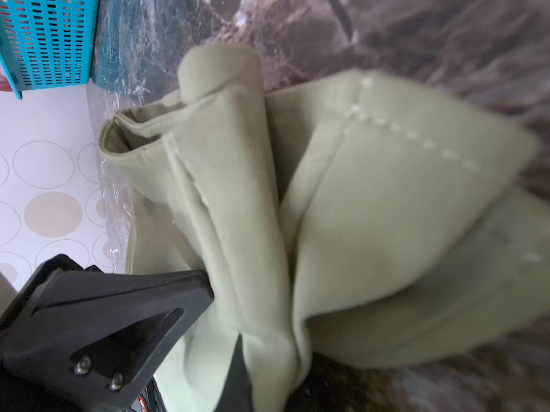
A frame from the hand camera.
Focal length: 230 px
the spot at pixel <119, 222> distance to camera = 384 millimeters
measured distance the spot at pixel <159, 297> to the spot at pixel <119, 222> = 346 millimeters
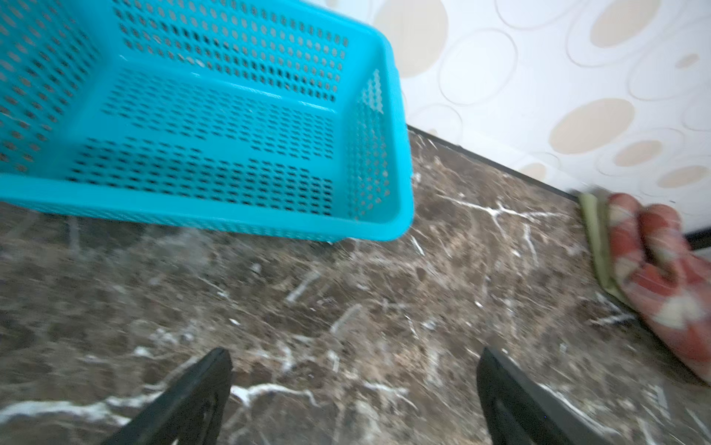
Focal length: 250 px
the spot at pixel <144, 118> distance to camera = 278 millimeters
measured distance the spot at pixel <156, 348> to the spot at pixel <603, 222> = 668 millimeters
